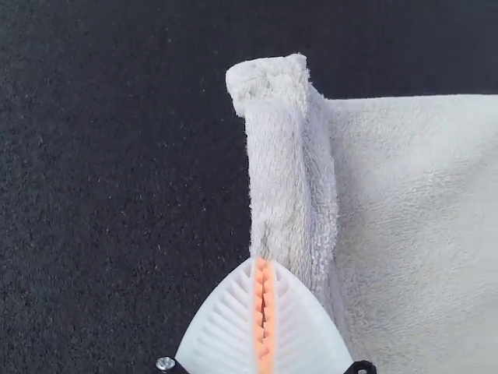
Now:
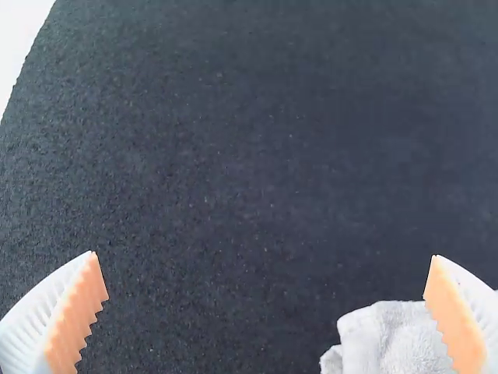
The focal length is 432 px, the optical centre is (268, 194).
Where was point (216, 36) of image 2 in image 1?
[37, 54]
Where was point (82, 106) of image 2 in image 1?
out of view
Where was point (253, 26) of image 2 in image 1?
[93, 16]
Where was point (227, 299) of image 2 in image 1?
out of view
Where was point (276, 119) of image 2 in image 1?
[131, 214]
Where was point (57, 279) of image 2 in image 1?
on the gripper
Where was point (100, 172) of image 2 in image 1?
out of view
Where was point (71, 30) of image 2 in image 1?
out of view
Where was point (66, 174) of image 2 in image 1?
out of view
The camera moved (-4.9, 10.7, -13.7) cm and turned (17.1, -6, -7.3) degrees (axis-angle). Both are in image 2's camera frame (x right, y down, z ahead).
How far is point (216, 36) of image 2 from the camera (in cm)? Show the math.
In image 1: (37, 54)
Lens distortion: too large to triangulate
Depth ≈ 34.4 cm
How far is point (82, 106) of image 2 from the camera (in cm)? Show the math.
In image 1: out of view, so can't triangulate
Depth ≈ 28.7 cm
